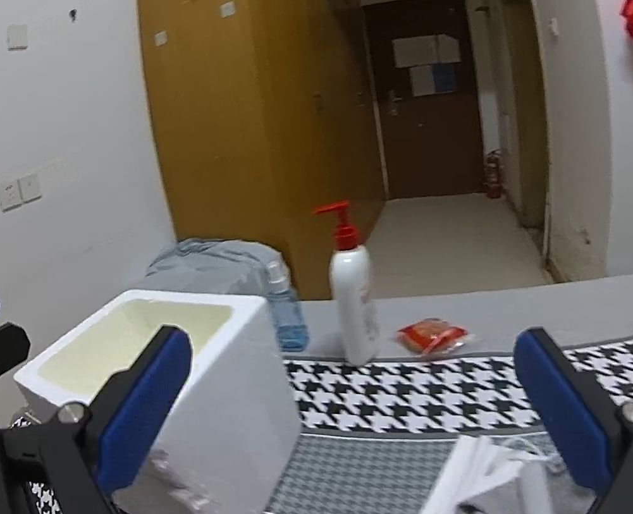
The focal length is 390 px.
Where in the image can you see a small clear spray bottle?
(284, 310)

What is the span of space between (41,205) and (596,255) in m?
2.064

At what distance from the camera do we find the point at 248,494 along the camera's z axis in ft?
0.886

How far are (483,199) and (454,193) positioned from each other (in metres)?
0.376

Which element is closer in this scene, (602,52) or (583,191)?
(602,52)

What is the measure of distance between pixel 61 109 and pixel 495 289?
2.214 meters

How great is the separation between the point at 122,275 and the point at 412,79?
10.482ft

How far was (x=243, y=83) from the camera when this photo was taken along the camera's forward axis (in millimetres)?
1403

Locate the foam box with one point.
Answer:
(173, 414)

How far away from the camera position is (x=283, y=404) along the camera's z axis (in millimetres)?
343

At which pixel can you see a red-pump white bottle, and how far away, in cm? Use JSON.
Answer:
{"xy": [355, 294], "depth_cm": 43.4}

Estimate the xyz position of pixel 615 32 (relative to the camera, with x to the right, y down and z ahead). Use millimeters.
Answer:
(970, -715, 820)

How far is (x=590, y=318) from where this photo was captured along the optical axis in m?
0.426

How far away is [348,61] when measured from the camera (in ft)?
8.912

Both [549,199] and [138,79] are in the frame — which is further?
[549,199]

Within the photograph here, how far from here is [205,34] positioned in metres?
1.363

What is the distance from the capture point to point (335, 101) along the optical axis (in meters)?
2.356

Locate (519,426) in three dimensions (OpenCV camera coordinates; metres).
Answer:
(0.192, 0.172, 0.316)

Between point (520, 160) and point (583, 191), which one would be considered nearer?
point (583, 191)

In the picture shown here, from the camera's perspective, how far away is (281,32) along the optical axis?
156.9 cm

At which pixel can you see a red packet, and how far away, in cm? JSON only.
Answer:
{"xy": [434, 333], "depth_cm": 45.8}
